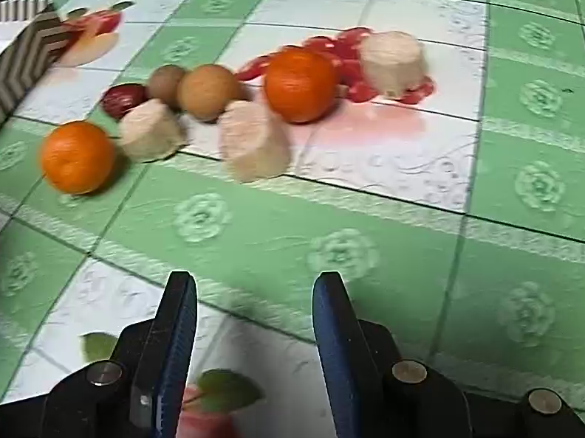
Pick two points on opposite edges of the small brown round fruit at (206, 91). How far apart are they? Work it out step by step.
Actual size ≈ 2.7 cm
Endpoints: (184, 109), (232, 73)
Size in pixels = sqrt((232 - 184)^2 + (109 - 73)^2) = 60 px
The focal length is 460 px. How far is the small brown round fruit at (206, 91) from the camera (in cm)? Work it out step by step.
Distance = focal length * actual size / size in pixels = 460 * 2.7 / 60 = 20.7 cm
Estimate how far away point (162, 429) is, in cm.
7.2
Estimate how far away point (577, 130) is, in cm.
15.9
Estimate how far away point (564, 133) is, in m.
0.160
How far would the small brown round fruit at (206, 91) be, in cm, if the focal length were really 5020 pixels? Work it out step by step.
Distance = focal length * actual size / size in pixels = 5020 * 2.7 / 60 = 225.9 cm
